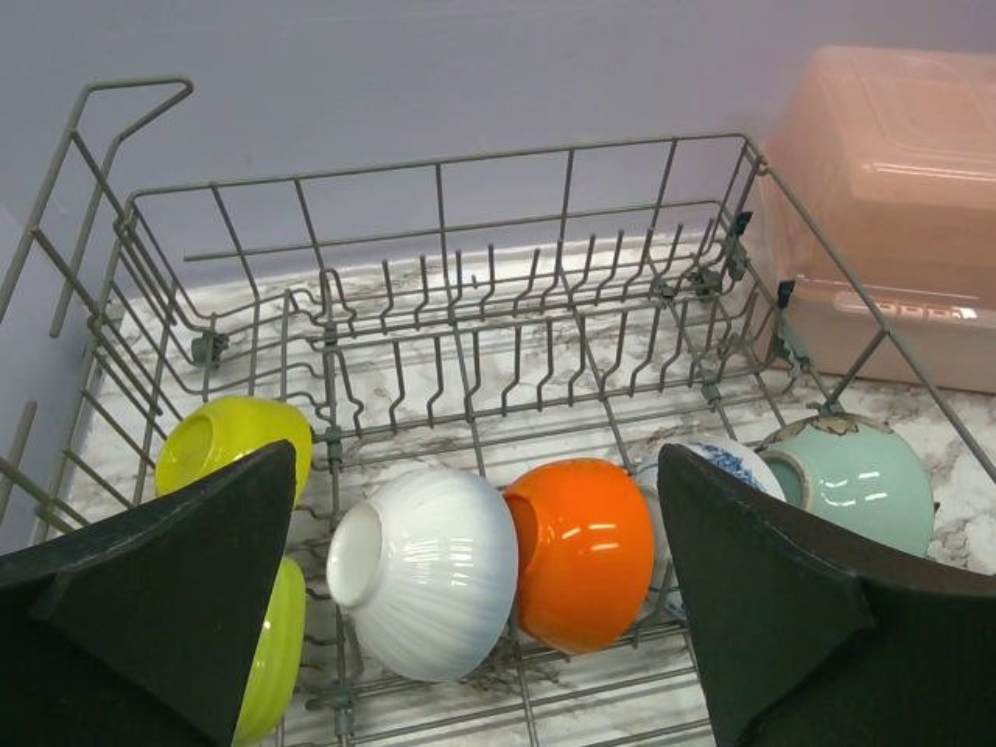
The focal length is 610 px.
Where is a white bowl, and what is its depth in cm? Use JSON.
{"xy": [424, 556], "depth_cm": 30.4}
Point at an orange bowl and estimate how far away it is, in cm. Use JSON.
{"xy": [579, 509], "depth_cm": 33.7}
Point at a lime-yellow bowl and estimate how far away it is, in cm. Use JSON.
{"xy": [226, 428], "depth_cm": 37.3}
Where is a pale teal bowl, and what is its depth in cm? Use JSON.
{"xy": [848, 470], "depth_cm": 34.8}
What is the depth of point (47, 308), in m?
0.544
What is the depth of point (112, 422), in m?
0.371
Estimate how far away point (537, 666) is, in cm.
40.6
